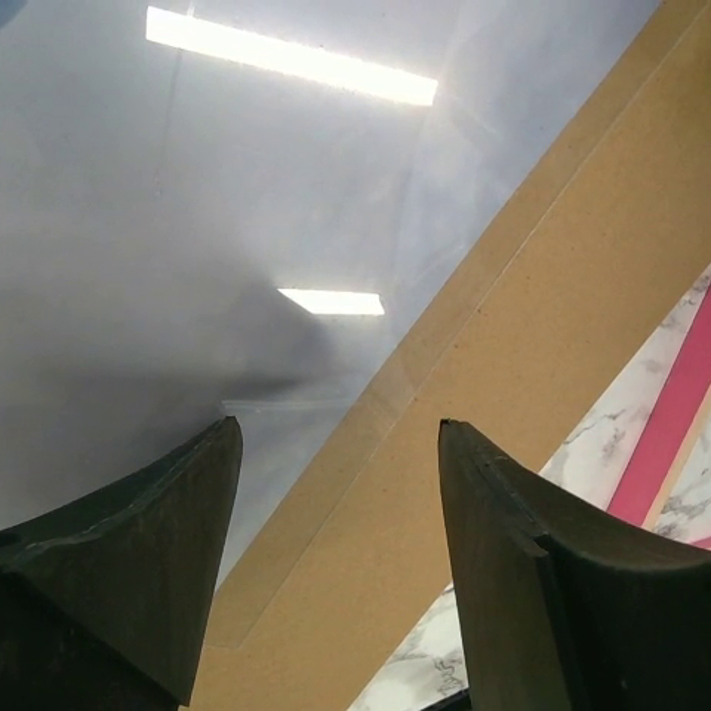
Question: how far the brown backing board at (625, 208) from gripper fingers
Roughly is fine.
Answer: Looks like 13cm.

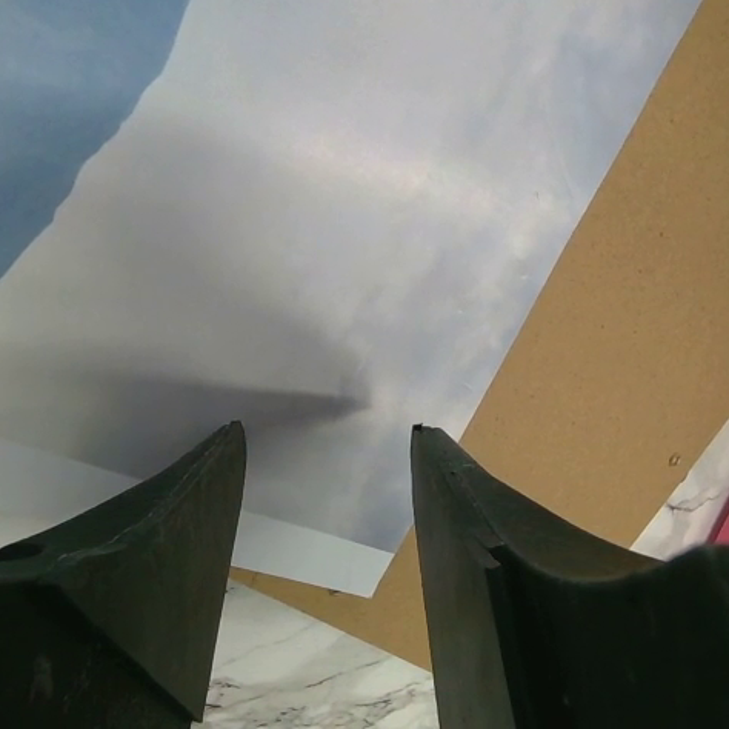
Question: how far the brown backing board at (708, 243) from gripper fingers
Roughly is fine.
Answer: Looks like 15cm.

